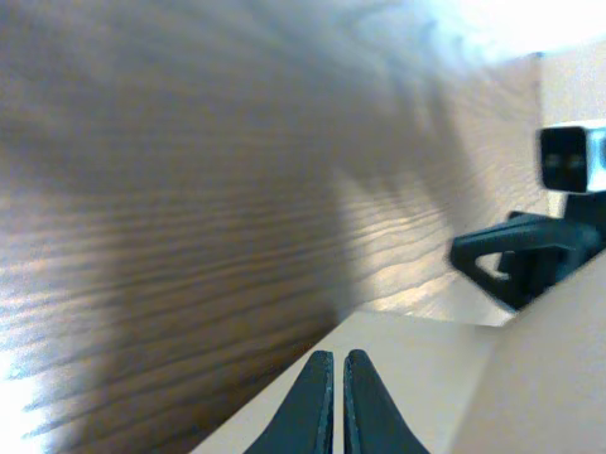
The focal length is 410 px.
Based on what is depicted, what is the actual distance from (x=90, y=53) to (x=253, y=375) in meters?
0.176

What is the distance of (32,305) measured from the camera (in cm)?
15.7

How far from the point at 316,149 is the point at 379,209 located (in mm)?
88

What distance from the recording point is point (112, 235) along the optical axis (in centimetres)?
17.9

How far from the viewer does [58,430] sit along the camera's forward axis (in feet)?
0.532

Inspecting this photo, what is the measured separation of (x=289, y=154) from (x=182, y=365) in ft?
0.446

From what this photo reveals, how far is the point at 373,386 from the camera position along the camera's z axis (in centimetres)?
7.3

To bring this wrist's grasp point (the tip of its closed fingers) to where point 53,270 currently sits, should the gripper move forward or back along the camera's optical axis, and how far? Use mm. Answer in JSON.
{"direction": "forward", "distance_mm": 68}

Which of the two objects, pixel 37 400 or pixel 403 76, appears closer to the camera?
pixel 37 400

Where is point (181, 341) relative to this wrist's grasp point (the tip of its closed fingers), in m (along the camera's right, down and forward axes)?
(-0.065, 0.021, 0.106)

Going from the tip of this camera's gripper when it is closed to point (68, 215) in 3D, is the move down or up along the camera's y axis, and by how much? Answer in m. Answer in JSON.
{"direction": "up", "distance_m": 0.039}

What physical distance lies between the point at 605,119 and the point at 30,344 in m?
0.944

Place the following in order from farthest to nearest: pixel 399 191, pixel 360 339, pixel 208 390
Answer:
pixel 399 191 > pixel 360 339 > pixel 208 390

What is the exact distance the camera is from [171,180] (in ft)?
0.654

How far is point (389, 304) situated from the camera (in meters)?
0.343

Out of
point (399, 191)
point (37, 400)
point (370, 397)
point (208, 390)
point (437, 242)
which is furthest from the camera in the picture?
point (437, 242)

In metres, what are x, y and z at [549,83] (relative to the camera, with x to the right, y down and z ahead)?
(0.510, -0.296, 0.803)

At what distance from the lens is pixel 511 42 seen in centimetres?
65.7

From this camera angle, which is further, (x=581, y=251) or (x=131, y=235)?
(x=581, y=251)

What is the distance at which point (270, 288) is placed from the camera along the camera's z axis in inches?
9.63

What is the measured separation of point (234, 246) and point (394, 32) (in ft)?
0.854

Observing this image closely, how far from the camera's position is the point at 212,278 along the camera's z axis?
0.215 meters

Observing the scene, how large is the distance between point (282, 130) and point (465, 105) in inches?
12.97

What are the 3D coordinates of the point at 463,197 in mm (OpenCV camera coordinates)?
(194, -36, 478)

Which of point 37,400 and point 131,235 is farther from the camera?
point 131,235

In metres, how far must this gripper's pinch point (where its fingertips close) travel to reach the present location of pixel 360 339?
0.161

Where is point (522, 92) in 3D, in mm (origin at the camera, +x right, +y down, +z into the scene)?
(390, -240, 698)
